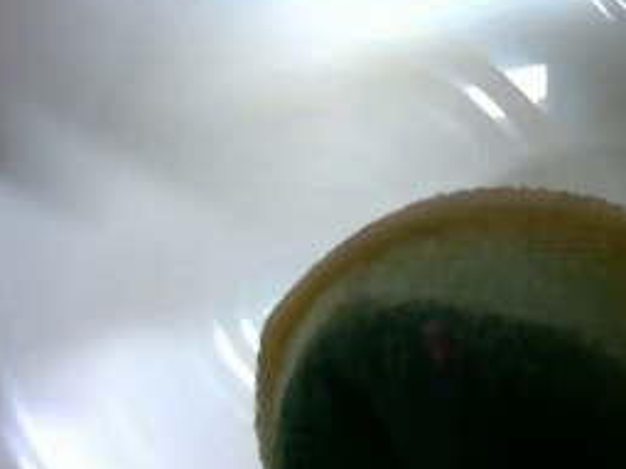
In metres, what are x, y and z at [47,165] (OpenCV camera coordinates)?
(-0.053, -0.014, 0.177)

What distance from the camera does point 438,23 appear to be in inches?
5.61

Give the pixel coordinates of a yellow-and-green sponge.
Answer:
(514, 347)

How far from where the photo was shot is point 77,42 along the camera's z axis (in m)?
0.169

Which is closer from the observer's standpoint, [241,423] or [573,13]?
[573,13]

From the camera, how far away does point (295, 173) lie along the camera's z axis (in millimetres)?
159

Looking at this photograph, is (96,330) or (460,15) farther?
(96,330)

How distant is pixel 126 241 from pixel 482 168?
76 millimetres

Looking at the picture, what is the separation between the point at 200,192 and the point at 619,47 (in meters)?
0.087

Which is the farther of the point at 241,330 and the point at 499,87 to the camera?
the point at 241,330

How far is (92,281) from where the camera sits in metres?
0.180

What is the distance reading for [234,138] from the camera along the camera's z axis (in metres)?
0.162

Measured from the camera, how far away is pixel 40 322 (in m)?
0.185

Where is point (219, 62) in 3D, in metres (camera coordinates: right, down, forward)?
(-0.017, -0.033, 0.160)

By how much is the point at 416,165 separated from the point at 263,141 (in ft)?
0.102

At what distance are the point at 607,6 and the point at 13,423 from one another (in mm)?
152

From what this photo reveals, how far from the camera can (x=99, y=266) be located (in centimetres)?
17.9

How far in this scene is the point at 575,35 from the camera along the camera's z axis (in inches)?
5.24
